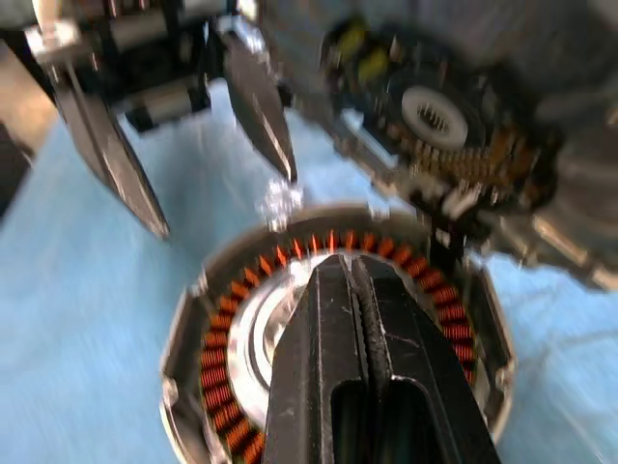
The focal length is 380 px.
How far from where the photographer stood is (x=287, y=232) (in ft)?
0.430

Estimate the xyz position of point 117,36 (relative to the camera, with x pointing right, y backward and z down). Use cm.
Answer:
(-7.0, -14.1, -7.4)

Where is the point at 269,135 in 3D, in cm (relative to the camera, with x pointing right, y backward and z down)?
(-1.3, -13.8, -3.6)

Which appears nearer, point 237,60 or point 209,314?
point 209,314

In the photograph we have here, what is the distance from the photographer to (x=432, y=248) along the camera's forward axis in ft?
0.391

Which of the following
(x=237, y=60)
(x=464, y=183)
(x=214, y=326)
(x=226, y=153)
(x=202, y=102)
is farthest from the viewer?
(x=226, y=153)

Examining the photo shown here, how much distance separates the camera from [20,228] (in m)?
0.215

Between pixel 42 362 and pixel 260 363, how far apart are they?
0.321 feet

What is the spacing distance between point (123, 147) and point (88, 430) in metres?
0.095

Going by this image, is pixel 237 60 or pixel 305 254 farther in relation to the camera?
pixel 237 60

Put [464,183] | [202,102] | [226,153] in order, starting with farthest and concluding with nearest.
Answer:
[226,153]
[202,102]
[464,183]

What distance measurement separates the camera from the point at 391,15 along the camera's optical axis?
0.215 ft

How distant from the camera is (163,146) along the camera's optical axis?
0.245 m

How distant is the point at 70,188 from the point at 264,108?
0.522 ft

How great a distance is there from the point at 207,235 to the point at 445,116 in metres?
0.126

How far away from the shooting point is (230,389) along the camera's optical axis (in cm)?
10.7

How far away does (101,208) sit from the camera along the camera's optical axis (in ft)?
0.692

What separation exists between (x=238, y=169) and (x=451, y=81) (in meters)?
0.156

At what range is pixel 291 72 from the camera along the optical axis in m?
0.101

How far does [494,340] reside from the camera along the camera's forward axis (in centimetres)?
9.4

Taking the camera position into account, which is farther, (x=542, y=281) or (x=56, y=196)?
(x=56, y=196)

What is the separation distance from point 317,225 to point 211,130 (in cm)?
15.0

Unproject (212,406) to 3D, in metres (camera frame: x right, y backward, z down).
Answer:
(-0.026, -0.105, 0.047)
